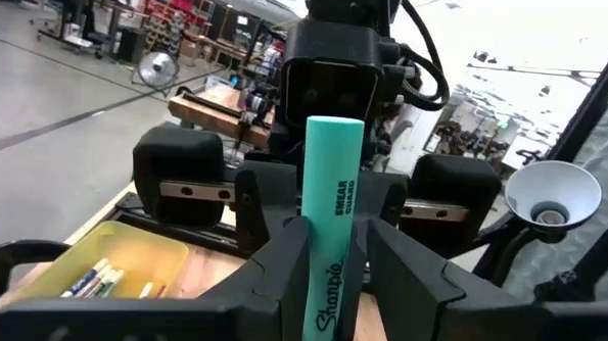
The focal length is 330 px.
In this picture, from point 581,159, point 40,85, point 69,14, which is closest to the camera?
point 581,159

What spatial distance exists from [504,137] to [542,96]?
2.416ft

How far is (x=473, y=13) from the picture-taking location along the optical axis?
16.065ft

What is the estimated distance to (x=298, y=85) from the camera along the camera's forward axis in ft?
0.561

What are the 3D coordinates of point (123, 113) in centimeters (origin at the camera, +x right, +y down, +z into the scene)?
(-202.0, -63.3, 376.2)

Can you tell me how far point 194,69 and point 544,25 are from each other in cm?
500.2

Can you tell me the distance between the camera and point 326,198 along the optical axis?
103 mm

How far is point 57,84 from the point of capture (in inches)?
149.70

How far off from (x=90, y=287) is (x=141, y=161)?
364 millimetres

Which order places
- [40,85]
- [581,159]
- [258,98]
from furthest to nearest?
1. [40,85]
2. [581,159]
3. [258,98]

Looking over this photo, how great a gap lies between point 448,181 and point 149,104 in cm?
484.5

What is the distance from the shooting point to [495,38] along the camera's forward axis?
488.6 centimetres

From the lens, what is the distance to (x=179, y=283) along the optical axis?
52.0cm

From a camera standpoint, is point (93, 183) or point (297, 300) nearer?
point (297, 300)

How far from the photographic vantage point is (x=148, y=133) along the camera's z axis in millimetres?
177

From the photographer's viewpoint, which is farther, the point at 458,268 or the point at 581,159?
the point at 581,159

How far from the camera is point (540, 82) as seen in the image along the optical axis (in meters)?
4.526

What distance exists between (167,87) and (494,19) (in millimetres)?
4977

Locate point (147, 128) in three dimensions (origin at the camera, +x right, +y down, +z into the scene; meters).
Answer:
(-1.710, -0.463, 3.680)

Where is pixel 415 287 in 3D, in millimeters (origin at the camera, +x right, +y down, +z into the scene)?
(24, 25, 69)

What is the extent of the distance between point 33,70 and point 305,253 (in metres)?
4.984

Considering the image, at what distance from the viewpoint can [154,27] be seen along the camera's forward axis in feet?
16.037

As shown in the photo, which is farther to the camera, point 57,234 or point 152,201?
point 57,234
